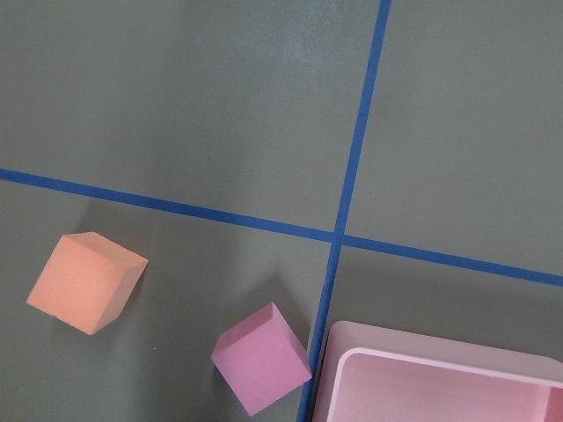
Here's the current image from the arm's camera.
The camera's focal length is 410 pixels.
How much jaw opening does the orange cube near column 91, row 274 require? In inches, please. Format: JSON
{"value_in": 3.0}
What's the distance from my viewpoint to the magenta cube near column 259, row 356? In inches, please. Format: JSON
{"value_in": 13.0}
